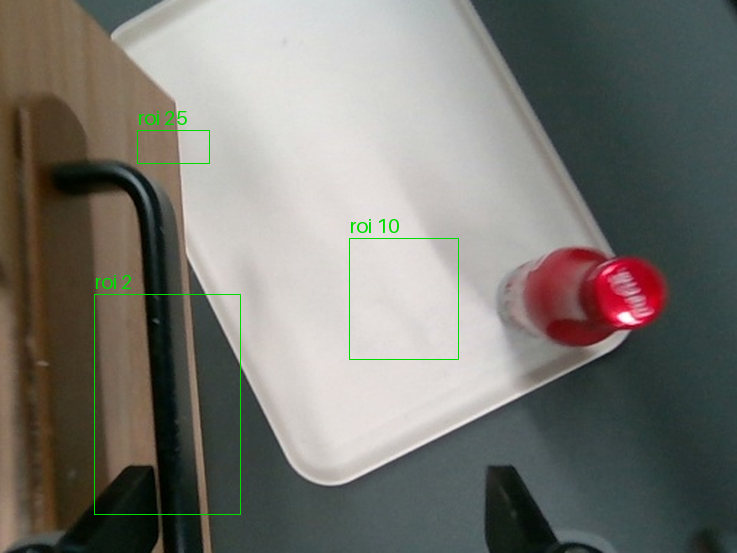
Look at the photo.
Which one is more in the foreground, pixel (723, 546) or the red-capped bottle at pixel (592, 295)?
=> pixel (723, 546)
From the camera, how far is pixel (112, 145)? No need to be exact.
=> 18 cm
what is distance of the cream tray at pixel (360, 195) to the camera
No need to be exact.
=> 42 cm
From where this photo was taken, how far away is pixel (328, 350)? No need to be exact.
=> 41 cm
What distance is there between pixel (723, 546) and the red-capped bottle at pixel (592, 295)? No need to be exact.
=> 14 cm
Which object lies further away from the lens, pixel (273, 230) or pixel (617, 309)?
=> pixel (273, 230)
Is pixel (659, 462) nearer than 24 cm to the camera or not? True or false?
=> false
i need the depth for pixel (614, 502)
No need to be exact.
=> 40 cm
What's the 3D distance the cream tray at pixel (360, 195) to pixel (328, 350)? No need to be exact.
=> 12 cm
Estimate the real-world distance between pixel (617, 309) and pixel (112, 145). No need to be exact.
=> 20 cm
